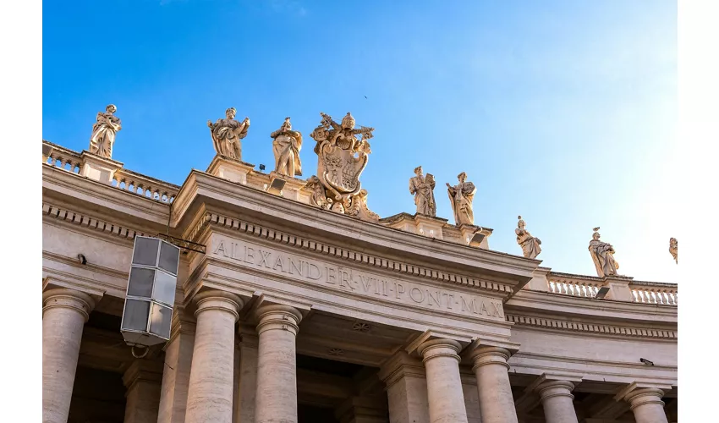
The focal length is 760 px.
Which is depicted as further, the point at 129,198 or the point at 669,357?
the point at 669,357

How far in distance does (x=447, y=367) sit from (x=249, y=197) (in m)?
7.31

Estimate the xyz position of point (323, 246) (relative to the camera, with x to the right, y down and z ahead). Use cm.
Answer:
(-100, 97, 2094)

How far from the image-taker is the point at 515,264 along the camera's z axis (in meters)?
23.4

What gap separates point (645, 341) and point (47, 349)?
1979cm

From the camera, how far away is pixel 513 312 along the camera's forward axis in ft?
82.6

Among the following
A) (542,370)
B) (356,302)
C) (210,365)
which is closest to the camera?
(210,365)

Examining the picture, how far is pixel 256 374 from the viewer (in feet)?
64.5

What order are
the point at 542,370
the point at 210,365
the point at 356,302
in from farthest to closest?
the point at 542,370, the point at 356,302, the point at 210,365

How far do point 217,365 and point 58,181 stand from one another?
6297mm

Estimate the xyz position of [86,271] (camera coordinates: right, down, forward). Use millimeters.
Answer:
(-6916, 1512, 19172)

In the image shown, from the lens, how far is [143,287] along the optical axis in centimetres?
1800

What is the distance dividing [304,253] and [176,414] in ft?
17.6

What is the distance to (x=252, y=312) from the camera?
19.8 m

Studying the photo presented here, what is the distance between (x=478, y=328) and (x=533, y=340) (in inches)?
154

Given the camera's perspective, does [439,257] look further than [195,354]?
Yes

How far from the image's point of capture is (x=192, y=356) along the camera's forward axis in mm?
18953

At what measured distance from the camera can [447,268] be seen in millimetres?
22688

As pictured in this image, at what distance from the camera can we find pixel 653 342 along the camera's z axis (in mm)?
26875

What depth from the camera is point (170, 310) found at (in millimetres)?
18188

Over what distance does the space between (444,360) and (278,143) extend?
323 inches

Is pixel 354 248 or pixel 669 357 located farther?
pixel 669 357

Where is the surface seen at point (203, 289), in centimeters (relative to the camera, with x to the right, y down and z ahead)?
(-384, 192, 1859)
